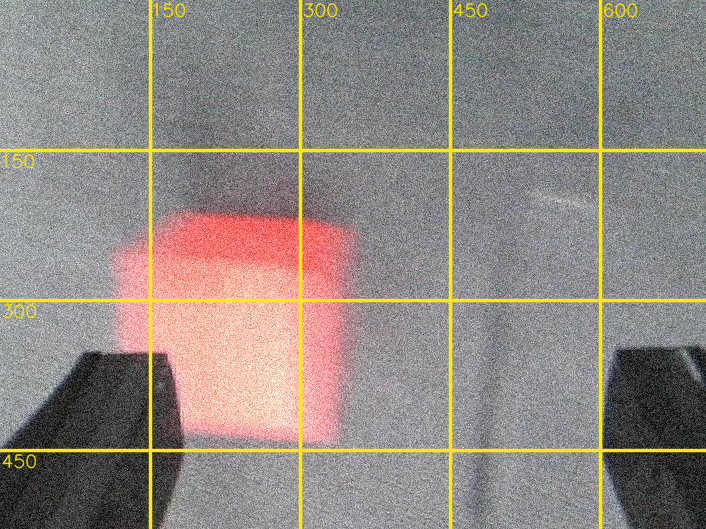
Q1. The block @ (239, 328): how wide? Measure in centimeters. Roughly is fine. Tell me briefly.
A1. About 5 cm across.

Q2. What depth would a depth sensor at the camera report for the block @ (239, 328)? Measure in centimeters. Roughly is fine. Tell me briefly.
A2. Close to 14 cm.

